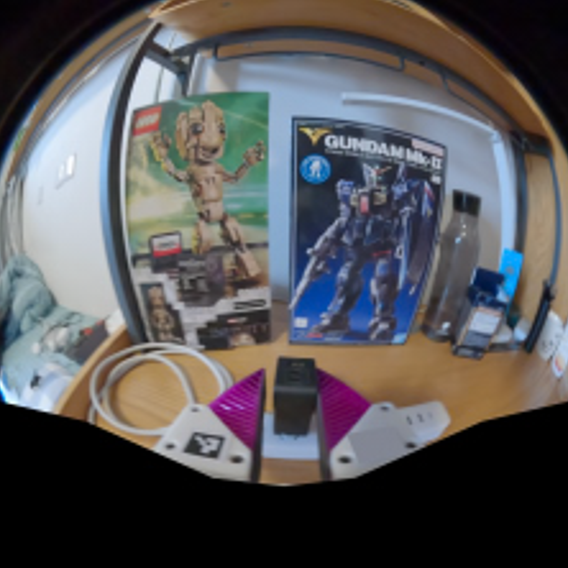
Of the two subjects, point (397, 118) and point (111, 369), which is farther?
point (397, 118)

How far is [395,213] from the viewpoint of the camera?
0.260m

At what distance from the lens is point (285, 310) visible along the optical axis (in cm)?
49.9

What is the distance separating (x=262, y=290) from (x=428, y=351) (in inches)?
13.74

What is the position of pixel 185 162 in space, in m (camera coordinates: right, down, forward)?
(-0.131, -0.161, 0.244)

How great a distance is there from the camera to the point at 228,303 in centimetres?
34.8

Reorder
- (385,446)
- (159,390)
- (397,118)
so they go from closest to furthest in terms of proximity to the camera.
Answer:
1. (385,446)
2. (159,390)
3. (397,118)

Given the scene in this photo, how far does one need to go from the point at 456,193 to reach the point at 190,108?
42.0 cm

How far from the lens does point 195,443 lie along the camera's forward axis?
0.224 feet

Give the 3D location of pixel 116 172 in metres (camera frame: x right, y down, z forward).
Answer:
(-0.250, -0.166, 0.227)

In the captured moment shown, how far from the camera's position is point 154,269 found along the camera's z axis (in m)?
0.303

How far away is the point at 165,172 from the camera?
0.245 m

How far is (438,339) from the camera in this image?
36.2 centimetres

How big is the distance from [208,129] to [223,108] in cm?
3.5

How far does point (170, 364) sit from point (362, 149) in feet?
1.370

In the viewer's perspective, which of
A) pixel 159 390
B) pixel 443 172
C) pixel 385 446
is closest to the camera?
pixel 385 446

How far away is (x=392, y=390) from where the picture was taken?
0.966 feet

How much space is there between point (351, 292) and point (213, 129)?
0.990 feet

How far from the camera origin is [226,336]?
372mm

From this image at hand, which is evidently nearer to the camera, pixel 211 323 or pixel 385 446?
pixel 385 446

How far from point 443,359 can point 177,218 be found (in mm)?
530

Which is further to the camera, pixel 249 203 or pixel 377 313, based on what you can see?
pixel 377 313

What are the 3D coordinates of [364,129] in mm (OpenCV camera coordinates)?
(100, -191, 213)
